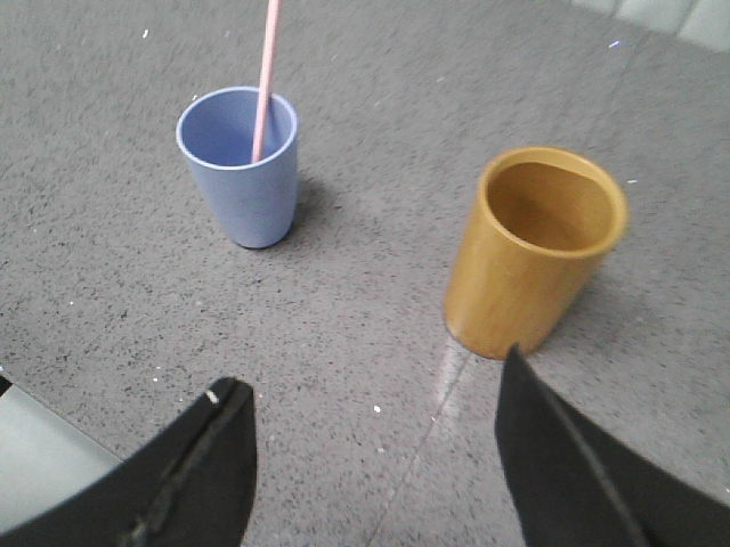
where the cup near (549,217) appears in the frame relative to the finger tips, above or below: Above.
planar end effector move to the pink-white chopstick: Left 6.7 cm, then up 6.4 cm.
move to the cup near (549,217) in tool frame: Right 11.6 cm, then down 3.1 cm, then forward 25.3 cm.
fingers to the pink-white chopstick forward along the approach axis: 29.8 cm.
